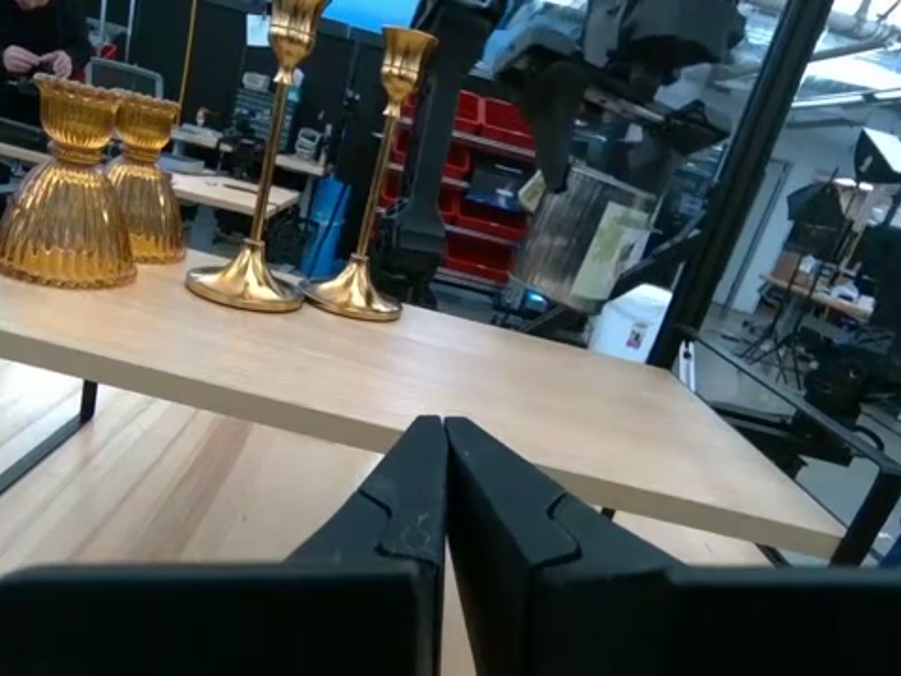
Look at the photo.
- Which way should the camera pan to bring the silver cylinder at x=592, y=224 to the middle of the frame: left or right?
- right
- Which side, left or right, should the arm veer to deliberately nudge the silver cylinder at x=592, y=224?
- right
